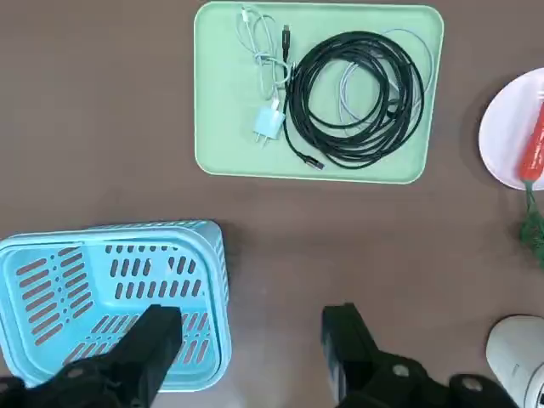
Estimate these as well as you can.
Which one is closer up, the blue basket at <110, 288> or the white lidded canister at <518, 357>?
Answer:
the white lidded canister
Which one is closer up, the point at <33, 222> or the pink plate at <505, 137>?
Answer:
the pink plate at <505, 137>
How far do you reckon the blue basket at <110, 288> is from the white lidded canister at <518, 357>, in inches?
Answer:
28.0 in
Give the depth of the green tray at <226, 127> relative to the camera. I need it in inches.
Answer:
21.5 in
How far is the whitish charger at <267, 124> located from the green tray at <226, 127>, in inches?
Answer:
2.7 in
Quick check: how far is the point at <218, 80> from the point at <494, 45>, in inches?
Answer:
16.7 in
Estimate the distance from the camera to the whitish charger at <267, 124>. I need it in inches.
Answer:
21.2 in
